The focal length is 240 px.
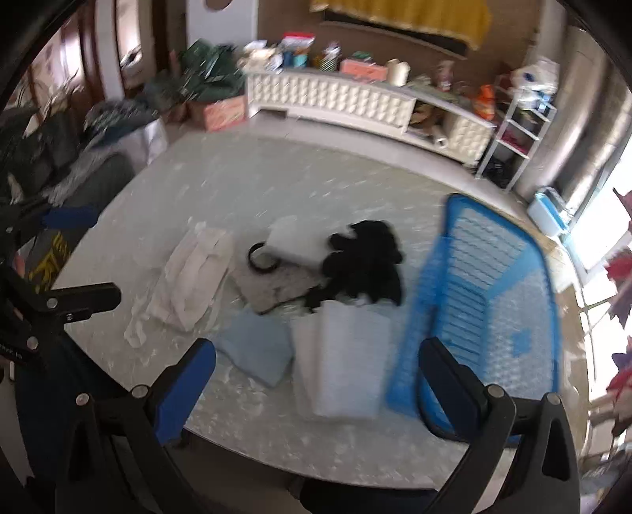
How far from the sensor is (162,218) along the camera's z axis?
1.087 ft

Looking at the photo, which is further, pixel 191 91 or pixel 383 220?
pixel 191 91

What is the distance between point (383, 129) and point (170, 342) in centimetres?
162.9

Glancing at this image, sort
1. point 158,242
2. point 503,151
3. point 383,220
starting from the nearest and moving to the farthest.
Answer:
point 158,242 → point 383,220 → point 503,151

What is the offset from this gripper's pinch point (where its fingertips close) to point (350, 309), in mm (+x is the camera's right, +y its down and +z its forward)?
(30, 3, 100)

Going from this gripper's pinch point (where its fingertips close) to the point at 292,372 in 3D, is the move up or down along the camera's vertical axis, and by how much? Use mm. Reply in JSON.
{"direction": "down", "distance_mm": 69}

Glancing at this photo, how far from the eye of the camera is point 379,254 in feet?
0.882

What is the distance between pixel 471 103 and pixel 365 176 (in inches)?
56.53

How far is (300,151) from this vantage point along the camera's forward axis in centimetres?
46.3

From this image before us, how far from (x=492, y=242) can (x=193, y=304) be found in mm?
383

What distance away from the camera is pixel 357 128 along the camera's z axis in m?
1.430

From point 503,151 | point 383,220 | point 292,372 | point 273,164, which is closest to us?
point 292,372

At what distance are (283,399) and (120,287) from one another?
0.271 metres

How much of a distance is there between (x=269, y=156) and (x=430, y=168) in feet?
4.112

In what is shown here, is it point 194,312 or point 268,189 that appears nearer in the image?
point 194,312

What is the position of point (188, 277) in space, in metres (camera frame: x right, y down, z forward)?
(-0.167, 0.011, 0.280)

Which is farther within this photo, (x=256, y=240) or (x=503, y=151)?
(x=503, y=151)

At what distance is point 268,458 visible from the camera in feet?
0.584

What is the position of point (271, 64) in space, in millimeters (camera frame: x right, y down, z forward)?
(-292, -1289, 1101)

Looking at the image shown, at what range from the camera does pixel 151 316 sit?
0.244m

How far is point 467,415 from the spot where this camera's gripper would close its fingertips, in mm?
87

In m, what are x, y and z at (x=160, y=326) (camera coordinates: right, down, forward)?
(-0.189, 0.068, 0.240)

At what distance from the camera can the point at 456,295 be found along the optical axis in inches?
11.58

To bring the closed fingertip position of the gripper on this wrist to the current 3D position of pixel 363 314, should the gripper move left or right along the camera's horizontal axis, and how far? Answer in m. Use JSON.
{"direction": "right", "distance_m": 0.043}

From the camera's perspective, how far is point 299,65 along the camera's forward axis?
3.669ft

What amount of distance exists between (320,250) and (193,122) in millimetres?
1720

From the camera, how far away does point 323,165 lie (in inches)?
17.25
